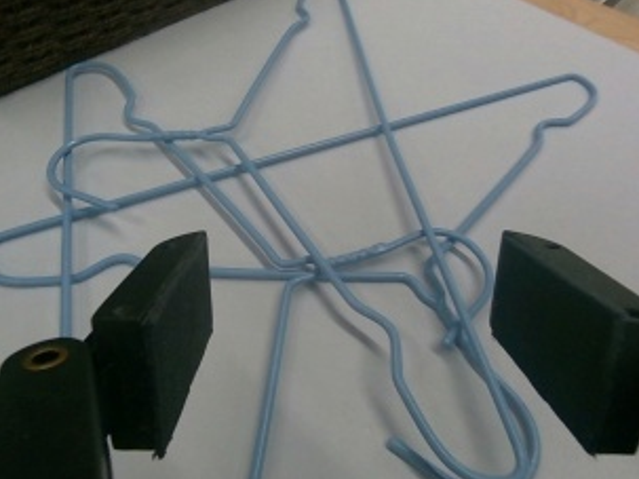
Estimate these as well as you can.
- the depth at pixel 296,469? Report lengths in cm. A rough figure will do. Answer in JSON.
- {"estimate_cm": 18}
- the depth at pixel 321,138? Report lengths in cm. A rough figure will do. Answer in JSON.
- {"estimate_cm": 28}
- Which lies at a shorter distance from the camera: pixel 306,431 or pixel 298,68? Answer in JSON.
- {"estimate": "pixel 306,431"}
